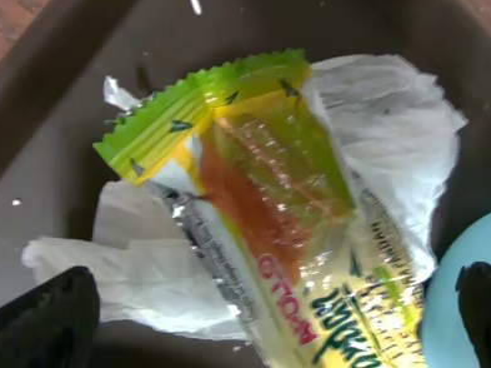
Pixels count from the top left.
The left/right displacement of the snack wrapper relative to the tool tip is 0.4 inches to the left.
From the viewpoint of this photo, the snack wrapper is 3.9 inches away.
